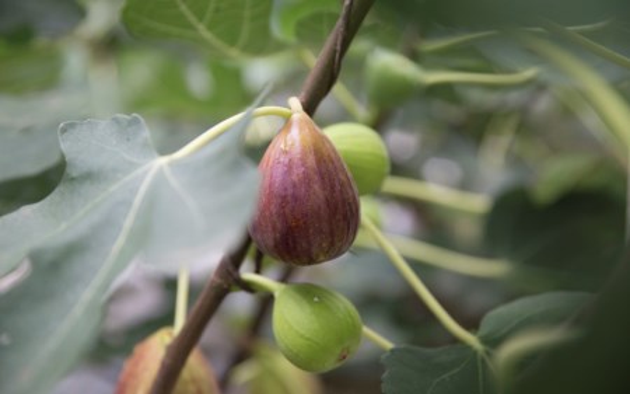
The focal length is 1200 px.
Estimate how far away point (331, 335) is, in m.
0.391
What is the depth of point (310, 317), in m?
0.392
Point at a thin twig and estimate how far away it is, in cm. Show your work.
Location: (199, 318)
Endpoints: (156, 393), (248, 233)
Apparent size = sqrt((248 - 156)**2 + (393 - 233)**2) = 185 px
Real size ~ 6.5 cm
Depth = focal length * real size / apparent size = 1200 * 6.5 / 185 = 42.2 cm
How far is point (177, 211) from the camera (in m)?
0.353
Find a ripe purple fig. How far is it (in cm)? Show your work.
Location: (304, 197)
Endpoints: (300, 110), (308, 264)
Apparent size = sqrt((308 - 300)**2 + (264 - 110)**2) = 154 px
Real size ~ 4.8 cm
Depth = focal length * real size / apparent size = 1200 * 4.8 / 154 = 37.4 cm
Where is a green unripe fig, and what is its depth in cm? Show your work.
Location: (315, 327)
Endpoints: (276, 293), (350, 355)
Apparent size = sqrt((350 - 276)**2 + (355 - 293)**2) = 97 px
Real size ~ 3.2 cm
Depth = focal length * real size / apparent size = 1200 * 3.2 / 97 = 39.6 cm
